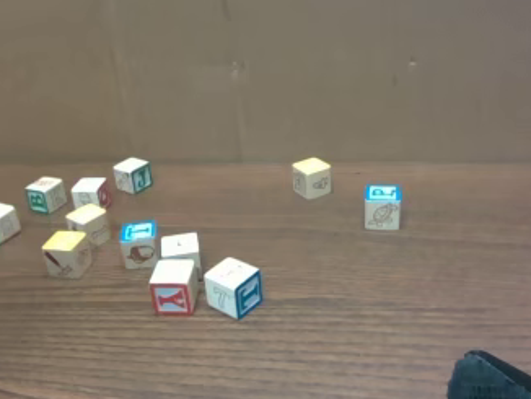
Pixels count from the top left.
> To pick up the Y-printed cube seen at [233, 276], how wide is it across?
1.6in
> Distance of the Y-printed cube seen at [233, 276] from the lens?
15.3in
